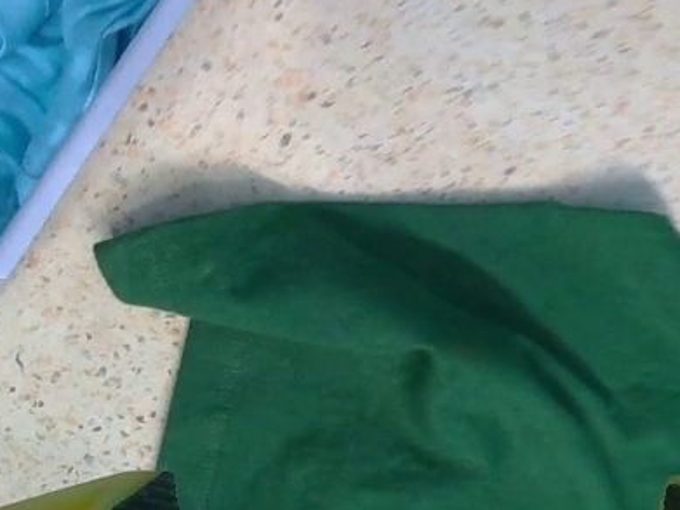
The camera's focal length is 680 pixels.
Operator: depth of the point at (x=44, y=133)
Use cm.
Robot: 20.1 cm.
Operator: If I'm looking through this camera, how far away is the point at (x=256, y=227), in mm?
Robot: 253 mm.
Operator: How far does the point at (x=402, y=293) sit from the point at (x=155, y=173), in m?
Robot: 0.102 m.
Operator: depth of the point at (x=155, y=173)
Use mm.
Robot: 249 mm.
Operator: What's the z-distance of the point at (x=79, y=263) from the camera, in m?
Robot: 0.245 m.
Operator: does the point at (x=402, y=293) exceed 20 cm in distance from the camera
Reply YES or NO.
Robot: YES.
